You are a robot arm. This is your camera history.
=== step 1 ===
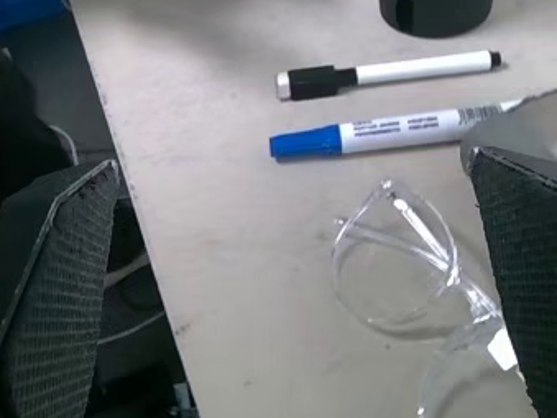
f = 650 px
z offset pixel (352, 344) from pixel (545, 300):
14 cm
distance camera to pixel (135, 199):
28 cm
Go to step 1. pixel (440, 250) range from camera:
24 cm
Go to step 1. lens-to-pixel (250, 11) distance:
38 cm
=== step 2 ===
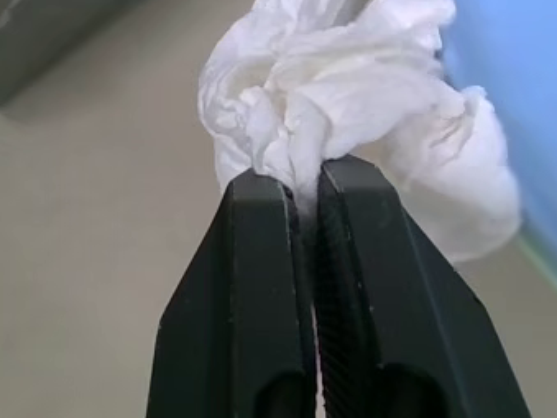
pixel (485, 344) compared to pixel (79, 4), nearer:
pixel (485, 344)
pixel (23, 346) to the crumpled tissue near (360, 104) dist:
8 cm
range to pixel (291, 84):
10 cm
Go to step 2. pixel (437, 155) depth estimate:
11 cm
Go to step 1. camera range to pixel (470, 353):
22 cm
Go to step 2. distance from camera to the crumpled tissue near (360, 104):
10 cm
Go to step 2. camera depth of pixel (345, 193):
8 cm
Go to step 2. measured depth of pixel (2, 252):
14 cm
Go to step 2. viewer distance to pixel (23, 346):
13 cm
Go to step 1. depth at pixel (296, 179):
28 cm
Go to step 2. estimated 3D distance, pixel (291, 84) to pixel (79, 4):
7 cm
